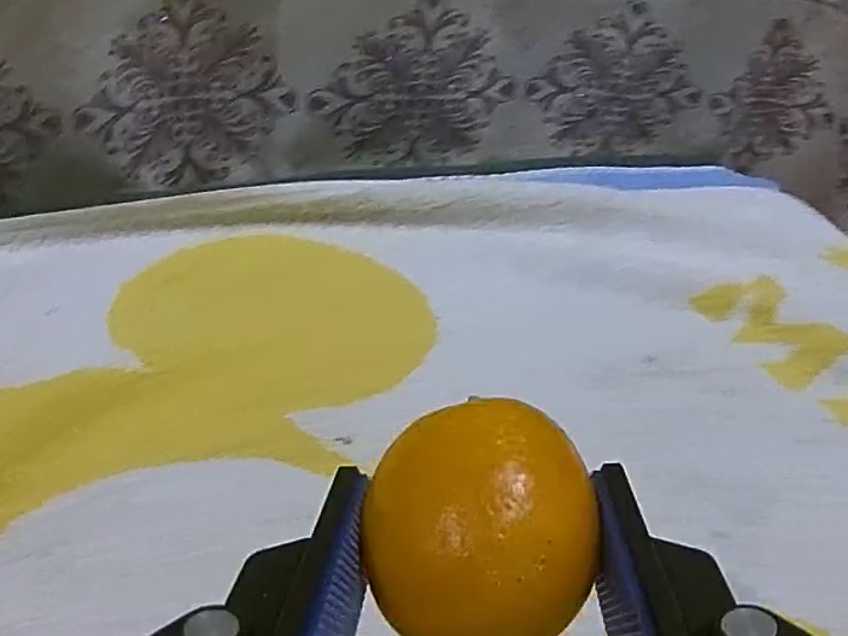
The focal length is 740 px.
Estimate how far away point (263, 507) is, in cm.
25.1
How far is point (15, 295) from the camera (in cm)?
31.6
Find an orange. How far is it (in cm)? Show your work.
Pixel: (477, 521)
Opposite edges: (362, 529), (597, 529)
Size in pixels = 597 − 362 = 235 px
Real size ≈ 3.5 cm
Distance from the camera = focal length × real size / size in pixels = 740 × 3.5 / 235 = 11.0 cm
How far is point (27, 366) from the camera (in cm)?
27.7
